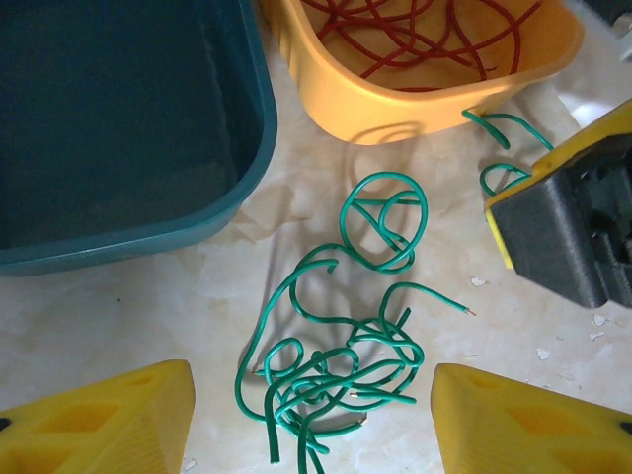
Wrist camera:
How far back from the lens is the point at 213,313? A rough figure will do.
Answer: 19 cm
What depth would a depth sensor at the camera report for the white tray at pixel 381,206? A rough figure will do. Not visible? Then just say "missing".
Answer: missing
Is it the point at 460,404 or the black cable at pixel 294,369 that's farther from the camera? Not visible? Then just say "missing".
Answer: missing
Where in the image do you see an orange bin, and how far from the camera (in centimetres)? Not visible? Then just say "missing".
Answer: 395,100, 18 cm
